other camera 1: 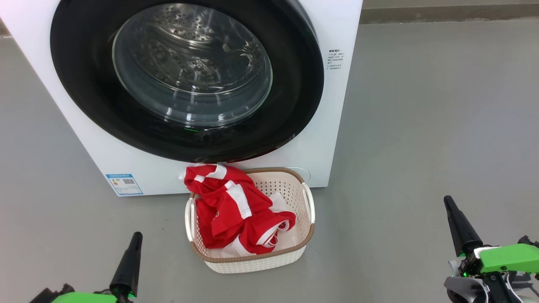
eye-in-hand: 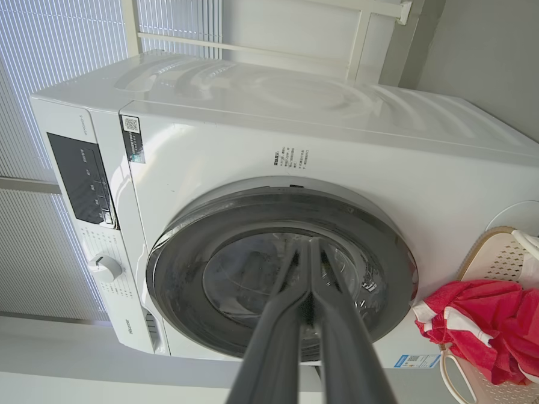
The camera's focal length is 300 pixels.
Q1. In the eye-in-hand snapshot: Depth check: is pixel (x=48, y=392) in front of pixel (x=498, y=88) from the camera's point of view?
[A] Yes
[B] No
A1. B

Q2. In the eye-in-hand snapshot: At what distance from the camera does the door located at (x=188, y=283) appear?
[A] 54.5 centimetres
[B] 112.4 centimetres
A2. A

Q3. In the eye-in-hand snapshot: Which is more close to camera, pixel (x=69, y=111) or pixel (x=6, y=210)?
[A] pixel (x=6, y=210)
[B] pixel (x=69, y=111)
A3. B

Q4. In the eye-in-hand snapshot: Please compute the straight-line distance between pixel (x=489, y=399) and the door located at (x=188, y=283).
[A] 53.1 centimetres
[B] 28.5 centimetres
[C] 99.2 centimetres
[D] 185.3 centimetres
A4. A

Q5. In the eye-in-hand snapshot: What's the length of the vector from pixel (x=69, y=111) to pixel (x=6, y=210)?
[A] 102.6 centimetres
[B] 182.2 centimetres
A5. B

